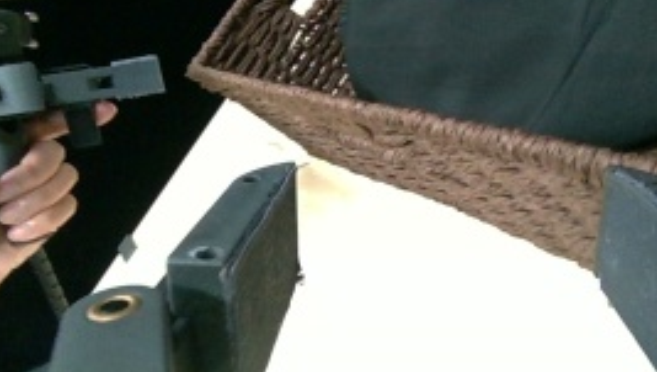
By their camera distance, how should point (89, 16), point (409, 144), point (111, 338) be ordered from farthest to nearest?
point (89, 16) > point (409, 144) > point (111, 338)

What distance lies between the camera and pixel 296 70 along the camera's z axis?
0.44 metres

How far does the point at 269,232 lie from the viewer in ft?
0.29

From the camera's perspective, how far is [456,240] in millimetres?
303

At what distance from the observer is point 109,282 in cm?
63.7

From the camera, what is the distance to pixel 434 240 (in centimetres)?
31.5

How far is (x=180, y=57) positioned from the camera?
1.22 meters

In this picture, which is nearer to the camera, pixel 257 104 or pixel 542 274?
pixel 542 274

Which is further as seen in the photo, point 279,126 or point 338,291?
point 279,126

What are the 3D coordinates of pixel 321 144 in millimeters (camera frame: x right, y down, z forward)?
(-4, -29, 367)

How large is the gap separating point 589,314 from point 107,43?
1127 millimetres

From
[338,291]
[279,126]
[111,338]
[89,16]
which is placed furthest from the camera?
[89,16]

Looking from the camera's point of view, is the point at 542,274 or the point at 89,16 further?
the point at 89,16

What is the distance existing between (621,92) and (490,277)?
0.372ft

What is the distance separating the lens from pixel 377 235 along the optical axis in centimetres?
35.3

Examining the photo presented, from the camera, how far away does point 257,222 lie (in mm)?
85

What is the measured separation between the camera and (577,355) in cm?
22.2

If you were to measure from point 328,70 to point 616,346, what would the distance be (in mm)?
313

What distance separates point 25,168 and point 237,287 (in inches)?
13.24

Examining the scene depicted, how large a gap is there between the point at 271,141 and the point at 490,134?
39.1cm

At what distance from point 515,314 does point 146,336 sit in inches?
8.75

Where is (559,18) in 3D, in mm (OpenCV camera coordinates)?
(131, -95, 284)

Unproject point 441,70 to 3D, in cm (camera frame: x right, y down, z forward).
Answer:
(6.8, -6.9, 31.3)
